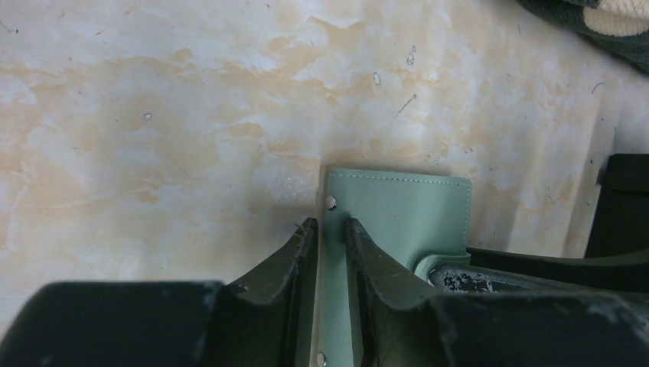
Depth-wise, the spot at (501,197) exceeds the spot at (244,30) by 8.4 centimeters.
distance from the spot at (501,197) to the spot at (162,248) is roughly 19.9 centimeters
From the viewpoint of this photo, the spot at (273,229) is 14.6 centimeters away.
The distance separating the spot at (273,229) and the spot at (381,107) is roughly 8.0 centimeters.
